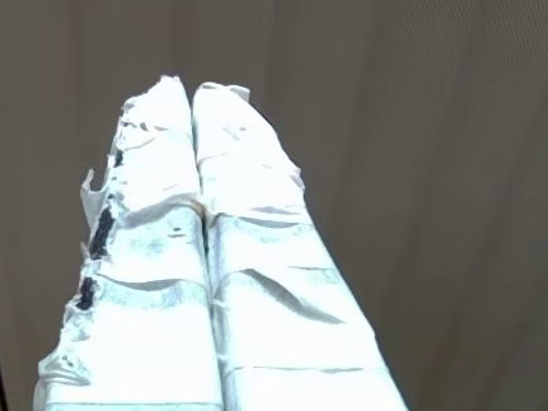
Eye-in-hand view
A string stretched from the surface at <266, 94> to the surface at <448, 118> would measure 9cm.
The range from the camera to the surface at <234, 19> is 36cm.
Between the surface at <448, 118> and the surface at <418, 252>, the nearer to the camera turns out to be the surface at <448, 118>.
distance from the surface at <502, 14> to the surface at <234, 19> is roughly 12cm
